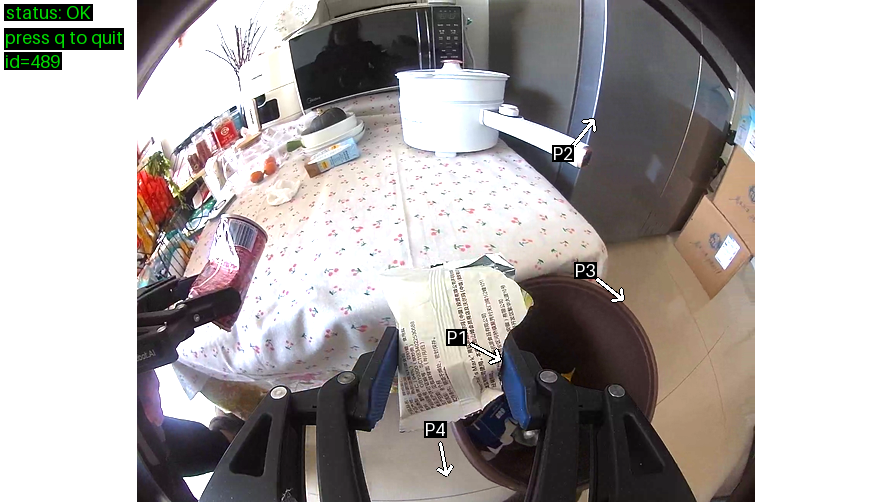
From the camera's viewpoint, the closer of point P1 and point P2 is point P1.
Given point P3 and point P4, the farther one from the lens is point P3.
